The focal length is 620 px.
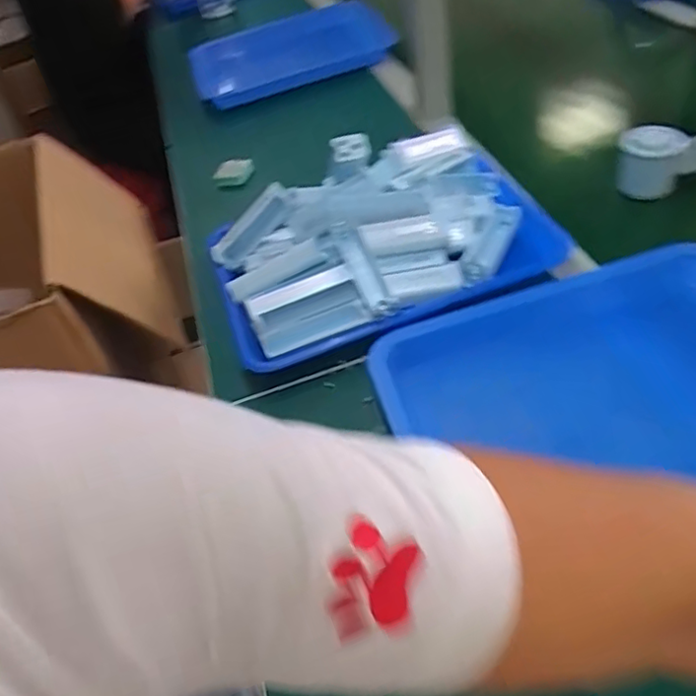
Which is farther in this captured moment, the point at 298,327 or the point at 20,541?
the point at 298,327

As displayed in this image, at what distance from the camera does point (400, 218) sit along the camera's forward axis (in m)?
0.612

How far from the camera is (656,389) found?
22.18 inches

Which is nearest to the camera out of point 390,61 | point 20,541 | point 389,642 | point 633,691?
point 20,541

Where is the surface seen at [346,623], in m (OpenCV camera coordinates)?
(0.000, 0.078, 0.177)

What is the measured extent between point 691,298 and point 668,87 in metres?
0.647

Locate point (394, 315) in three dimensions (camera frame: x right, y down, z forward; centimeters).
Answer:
(4.2, -2.9, 56.3)

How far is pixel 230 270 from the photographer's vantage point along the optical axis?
661 mm

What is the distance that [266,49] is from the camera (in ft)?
3.671

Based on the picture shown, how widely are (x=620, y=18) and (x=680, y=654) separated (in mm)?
1262

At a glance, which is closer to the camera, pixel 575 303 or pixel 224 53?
pixel 575 303

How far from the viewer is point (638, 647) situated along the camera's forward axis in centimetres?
22.2

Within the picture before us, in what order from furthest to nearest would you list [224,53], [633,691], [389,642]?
[224,53] → [633,691] → [389,642]

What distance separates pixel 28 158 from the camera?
0.817m

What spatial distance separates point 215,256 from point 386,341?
0.765 feet

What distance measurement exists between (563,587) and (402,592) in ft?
0.241

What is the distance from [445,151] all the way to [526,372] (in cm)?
26.7

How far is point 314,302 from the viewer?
0.573 metres

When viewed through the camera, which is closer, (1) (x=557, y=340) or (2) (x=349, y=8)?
(1) (x=557, y=340)

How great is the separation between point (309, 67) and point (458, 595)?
38.53 inches

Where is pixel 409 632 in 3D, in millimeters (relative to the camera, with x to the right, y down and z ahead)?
(18, 84, 185)

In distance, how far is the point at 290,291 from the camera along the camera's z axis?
0.578m

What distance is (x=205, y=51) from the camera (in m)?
1.129
